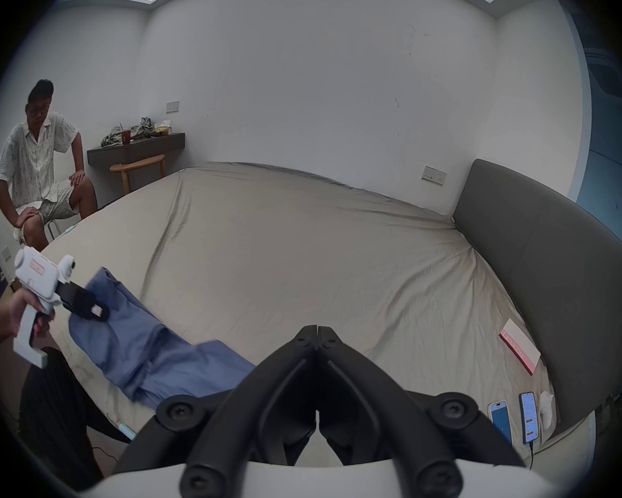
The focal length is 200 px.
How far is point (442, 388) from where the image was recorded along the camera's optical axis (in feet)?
0.957

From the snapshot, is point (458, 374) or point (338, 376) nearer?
point (338, 376)

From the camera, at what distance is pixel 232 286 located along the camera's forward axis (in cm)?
45.4

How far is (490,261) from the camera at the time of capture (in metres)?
0.761

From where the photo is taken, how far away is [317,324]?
0.412m

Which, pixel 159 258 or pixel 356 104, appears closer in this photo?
pixel 159 258

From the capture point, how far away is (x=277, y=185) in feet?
3.569

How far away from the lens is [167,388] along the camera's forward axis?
21.2cm

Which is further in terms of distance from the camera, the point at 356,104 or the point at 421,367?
the point at 356,104

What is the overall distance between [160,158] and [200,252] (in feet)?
3.704

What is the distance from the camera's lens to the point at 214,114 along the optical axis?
3.949 feet

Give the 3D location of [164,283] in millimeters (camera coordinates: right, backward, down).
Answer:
(-370, -411, 88)

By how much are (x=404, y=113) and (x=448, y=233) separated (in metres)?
0.815

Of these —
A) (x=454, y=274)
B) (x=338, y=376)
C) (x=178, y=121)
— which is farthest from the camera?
(x=178, y=121)

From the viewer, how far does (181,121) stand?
125.8 centimetres

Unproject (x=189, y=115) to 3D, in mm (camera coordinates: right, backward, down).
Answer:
(-1034, -1226, -1113)

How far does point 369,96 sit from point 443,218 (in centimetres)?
97.6

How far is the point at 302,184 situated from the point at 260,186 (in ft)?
0.876

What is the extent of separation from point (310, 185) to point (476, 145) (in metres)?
1.250

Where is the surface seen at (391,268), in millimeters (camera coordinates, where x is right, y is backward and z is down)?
(263, -617, 66)

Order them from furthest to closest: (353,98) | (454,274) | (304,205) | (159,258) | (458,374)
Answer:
(353,98)
(304,205)
(454,274)
(159,258)
(458,374)

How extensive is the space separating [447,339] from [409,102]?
132.6 cm

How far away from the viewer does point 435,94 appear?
85.8 centimetres
